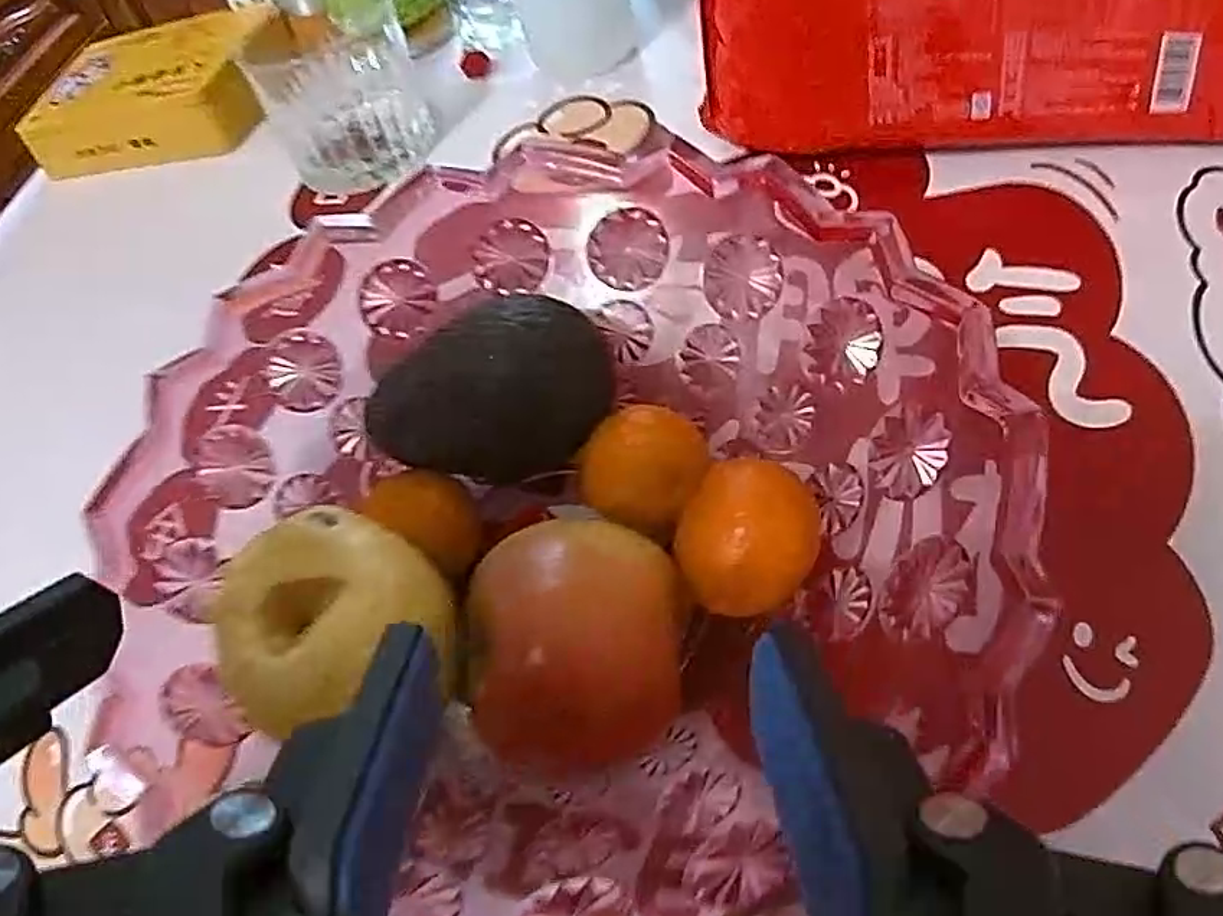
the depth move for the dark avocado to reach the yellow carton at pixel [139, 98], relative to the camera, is farther
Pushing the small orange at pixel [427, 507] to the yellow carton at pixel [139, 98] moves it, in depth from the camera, farther
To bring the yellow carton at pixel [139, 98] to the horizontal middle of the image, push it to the right.
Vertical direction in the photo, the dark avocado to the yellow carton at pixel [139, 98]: up.
